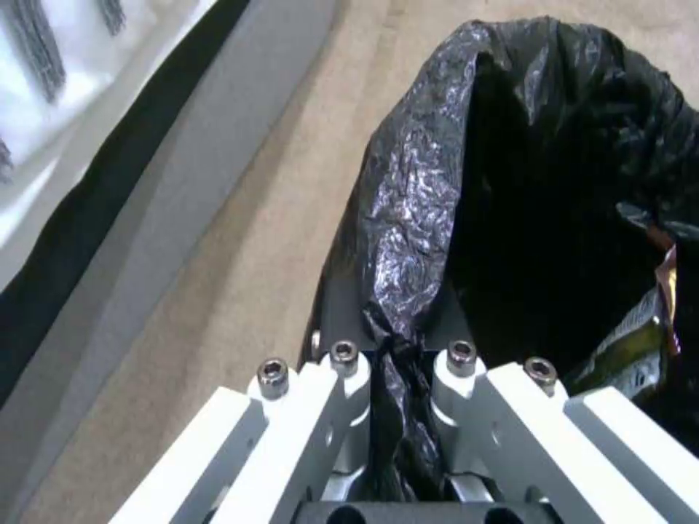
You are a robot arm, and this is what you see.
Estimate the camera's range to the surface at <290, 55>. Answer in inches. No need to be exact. Approximately 28 inches.
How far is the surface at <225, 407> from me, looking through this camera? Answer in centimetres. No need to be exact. Close to 8 centimetres.
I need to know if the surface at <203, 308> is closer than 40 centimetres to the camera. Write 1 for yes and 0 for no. 0
